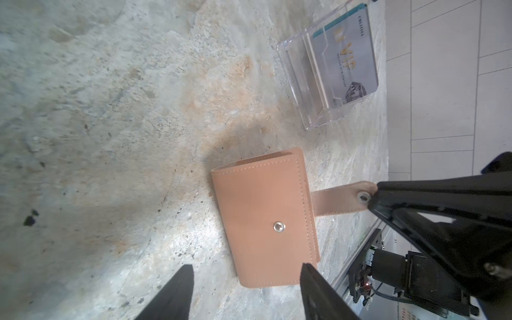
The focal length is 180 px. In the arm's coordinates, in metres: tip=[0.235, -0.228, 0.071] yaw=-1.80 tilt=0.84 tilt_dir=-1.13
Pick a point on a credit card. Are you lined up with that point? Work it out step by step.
Credit card: at (344, 58)
Spot straight below the gripper: (190, 239)
Gap right in the picture ≈ 0.167 m
Gap up in the picture ≈ 0.179 m
Picture right, in the arm's axes = (cos(yaw), sin(yaw)) = (cos(-1.80), sin(-1.80)) = (-0.227, -0.974)
Picture up, in the arm's axes = (-sin(yaw), cos(yaw)) = (0.974, -0.227)
Move = gap right × picture right + gap up × picture up = 0.167 × (-0.227, -0.974) + 0.179 × (0.974, -0.227) = (0.136, -0.203) m
New position = tip + move = (0.235, -0.228) + (0.136, -0.203) = (0.371, -0.431) m
Distance to move = √(0.136² + (-0.203)²) = 0.244 m
Lined up (within 0.02 m)? 0.244 ≥ 0.02, so no
